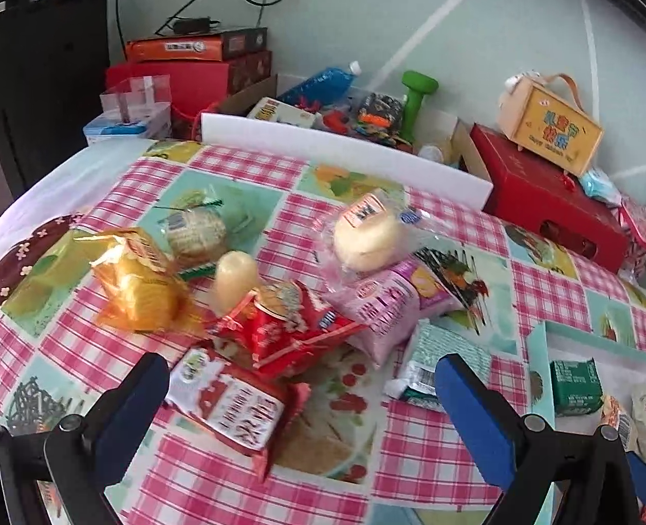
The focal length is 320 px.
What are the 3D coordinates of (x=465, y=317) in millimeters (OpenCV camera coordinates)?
(125, 47, 253)

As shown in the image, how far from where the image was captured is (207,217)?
25.3cm

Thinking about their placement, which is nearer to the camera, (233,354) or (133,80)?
(233,354)

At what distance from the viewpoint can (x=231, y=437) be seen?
5.45 inches

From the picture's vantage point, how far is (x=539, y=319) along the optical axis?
26.4cm

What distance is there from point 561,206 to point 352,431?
1.562 feet

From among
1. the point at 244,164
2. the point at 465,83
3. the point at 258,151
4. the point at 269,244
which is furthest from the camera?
the point at 465,83

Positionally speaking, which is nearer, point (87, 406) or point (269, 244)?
point (87, 406)

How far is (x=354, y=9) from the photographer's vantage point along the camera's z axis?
1.591ft

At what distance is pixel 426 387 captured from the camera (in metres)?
0.176

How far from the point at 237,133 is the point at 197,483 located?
0.400 meters

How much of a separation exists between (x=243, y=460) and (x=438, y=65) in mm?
699

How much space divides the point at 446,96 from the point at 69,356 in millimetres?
729

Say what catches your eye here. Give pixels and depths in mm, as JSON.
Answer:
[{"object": "orange bag", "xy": [137, 283], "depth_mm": 168}, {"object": "bench", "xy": [430, 457], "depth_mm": 166}, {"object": "pink bag", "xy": [389, 303], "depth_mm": 201}]

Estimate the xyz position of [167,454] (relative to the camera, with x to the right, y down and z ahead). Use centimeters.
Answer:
(-8.8, 11.1, 14.1)

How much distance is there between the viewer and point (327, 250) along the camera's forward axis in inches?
9.69

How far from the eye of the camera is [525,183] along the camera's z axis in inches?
15.82

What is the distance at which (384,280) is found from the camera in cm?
21.7
